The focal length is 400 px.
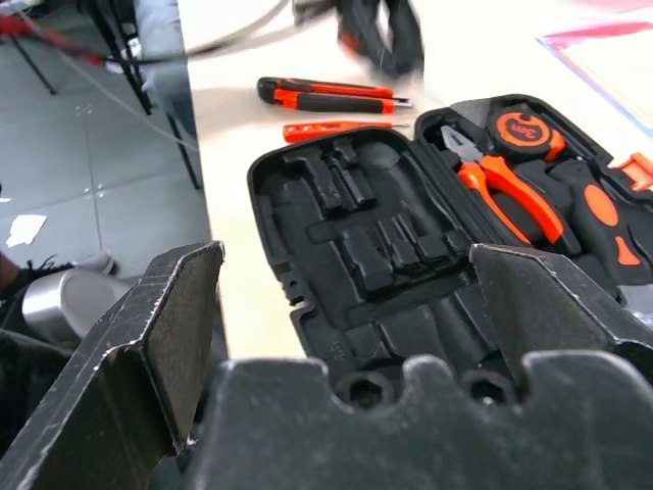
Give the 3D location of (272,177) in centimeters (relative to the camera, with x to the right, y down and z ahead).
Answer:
(-3.9, -5.2, 32.5)

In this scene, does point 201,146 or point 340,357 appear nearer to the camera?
point 340,357

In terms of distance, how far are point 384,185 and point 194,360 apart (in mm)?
266

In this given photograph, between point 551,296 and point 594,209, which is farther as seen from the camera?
point 594,209

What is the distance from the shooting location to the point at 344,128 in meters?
0.363

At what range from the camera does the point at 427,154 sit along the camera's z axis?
327mm

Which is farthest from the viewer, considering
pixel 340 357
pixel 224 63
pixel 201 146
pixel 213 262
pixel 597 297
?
pixel 224 63

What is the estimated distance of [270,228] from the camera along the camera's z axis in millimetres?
286

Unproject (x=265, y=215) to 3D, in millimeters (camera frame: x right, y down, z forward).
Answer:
(-40, -19, 292)

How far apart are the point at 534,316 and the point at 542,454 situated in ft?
0.133

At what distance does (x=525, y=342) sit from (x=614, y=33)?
0.568 meters

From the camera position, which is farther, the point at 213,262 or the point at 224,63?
the point at 224,63

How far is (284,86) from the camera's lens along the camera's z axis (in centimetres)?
37.6

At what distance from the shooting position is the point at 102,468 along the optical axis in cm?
5.4

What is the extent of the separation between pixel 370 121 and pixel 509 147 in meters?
0.125

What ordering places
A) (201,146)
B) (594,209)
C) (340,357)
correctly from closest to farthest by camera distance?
1. (340,357)
2. (594,209)
3. (201,146)

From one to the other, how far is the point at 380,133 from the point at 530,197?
4.98 inches

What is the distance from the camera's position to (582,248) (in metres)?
0.283

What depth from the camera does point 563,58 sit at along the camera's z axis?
44.8 centimetres

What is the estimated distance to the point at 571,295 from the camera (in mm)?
65

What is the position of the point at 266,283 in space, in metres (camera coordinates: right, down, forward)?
(-0.039, 0.028, 0.284)

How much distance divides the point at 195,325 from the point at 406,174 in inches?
10.68

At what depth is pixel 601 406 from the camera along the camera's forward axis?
0.148 feet
